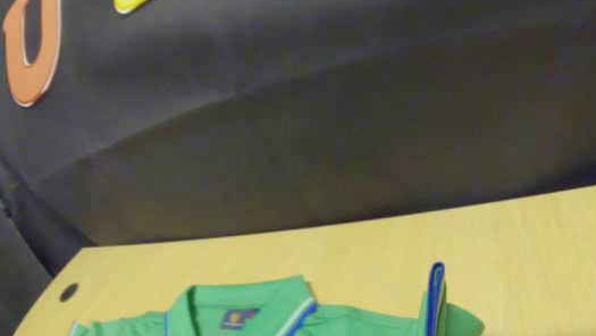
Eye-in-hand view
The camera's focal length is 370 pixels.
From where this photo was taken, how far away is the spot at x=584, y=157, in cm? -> 26.1cm
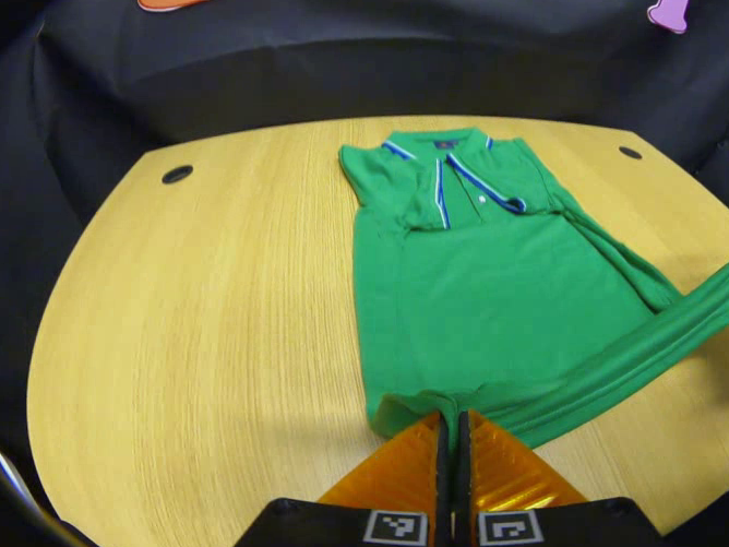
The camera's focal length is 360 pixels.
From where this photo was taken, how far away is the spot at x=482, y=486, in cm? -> 8.2cm
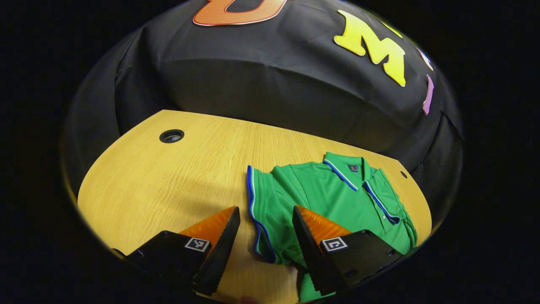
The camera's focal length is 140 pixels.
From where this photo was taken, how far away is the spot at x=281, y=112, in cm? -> 33.7cm
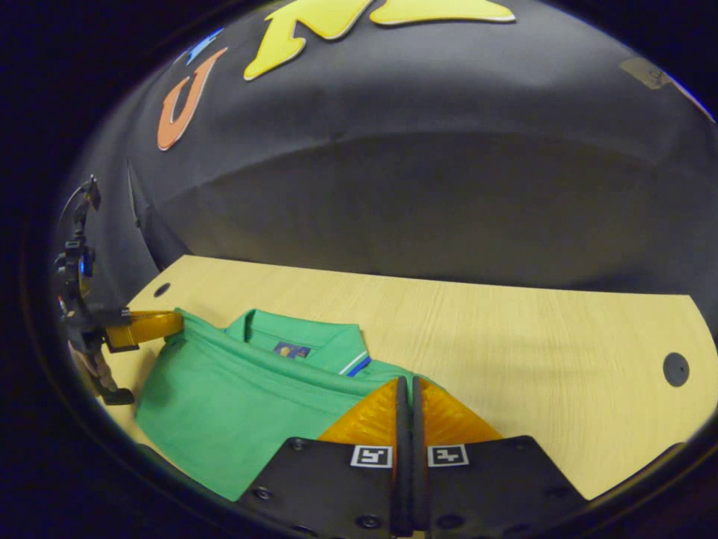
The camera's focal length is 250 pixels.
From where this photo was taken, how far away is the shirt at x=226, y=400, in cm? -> 17.0cm
